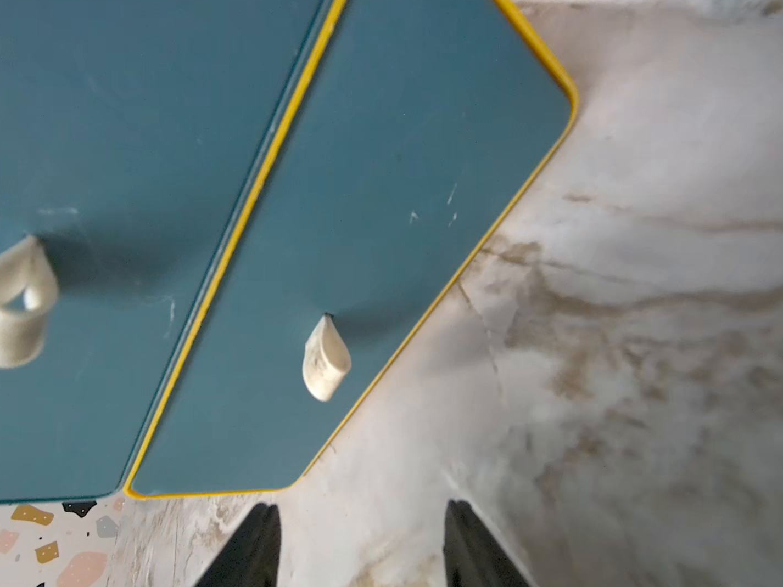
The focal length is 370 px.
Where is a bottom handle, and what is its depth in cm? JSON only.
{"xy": [326, 359], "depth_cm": 10.8}
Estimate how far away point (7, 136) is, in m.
0.067
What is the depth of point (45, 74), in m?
0.064
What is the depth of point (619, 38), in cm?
10.5
